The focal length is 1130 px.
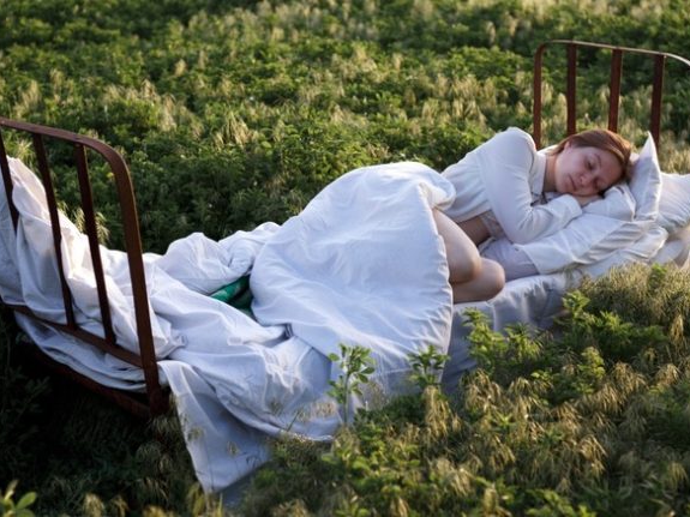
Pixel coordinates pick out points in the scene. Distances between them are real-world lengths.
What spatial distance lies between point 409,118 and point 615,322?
4887 millimetres

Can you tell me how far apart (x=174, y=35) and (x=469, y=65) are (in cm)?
314

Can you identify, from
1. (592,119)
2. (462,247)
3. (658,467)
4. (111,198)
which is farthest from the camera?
(592,119)

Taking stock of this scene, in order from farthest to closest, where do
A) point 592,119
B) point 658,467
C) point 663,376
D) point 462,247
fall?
point 592,119
point 462,247
point 663,376
point 658,467

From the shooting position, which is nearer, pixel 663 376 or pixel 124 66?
pixel 663 376

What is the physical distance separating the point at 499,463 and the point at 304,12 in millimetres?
9455

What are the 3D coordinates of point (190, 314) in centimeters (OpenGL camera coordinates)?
(-70, -25, -511)

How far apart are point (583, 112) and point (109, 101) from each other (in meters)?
4.29

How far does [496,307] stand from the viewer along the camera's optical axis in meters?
5.75

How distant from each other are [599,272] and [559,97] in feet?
13.8

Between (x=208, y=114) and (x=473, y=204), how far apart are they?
3.22 m

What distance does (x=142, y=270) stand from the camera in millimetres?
4543

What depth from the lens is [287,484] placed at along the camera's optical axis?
163 inches

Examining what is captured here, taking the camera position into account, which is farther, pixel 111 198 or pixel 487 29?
pixel 487 29

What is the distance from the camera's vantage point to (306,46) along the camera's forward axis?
37.0 feet

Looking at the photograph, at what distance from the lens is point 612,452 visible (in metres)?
4.08

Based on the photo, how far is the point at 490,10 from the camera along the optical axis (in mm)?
12635

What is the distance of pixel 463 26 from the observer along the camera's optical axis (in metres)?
12.1

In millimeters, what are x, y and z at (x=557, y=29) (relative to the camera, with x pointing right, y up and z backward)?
(2281, 2462, -12044)

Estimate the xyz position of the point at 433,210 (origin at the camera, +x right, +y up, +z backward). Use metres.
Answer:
(0.46, 0.25, -5.86)

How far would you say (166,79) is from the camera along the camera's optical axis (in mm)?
10047

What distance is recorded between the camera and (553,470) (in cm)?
393

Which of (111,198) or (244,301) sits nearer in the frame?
(244,301)
